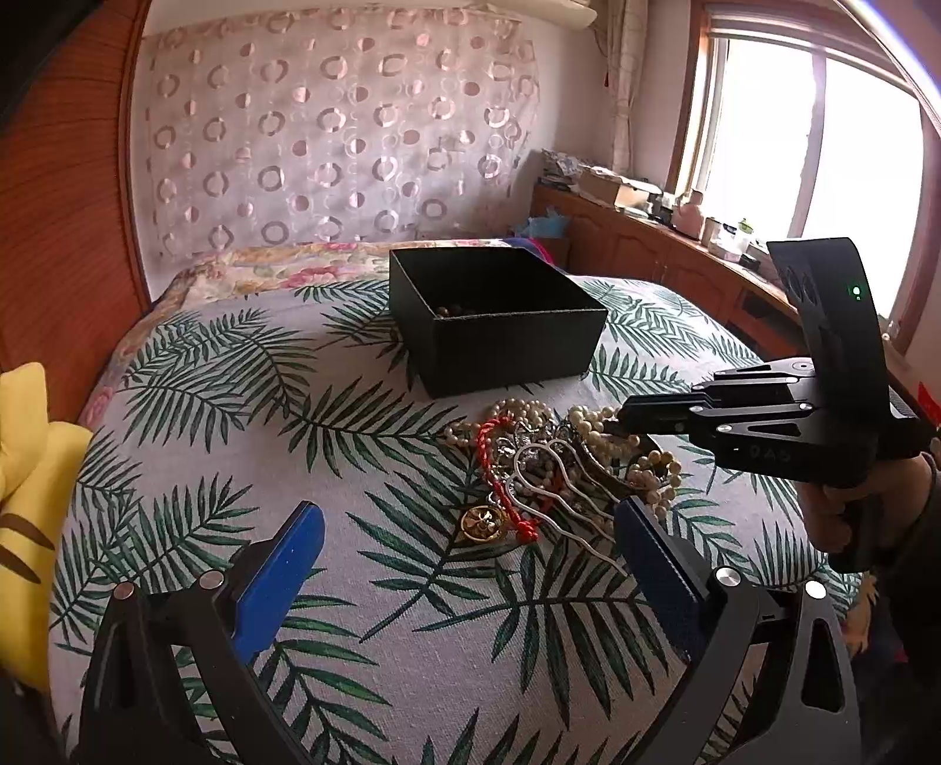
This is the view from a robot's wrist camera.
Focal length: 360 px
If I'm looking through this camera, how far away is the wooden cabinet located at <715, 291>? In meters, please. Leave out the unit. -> 1.12
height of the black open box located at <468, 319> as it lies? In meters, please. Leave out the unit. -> 0.06
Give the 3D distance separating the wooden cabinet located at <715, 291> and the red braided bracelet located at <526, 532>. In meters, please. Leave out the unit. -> 1.42
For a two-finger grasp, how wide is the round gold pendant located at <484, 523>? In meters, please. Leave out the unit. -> 0.02
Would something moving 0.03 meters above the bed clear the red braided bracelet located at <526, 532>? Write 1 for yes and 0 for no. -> 1
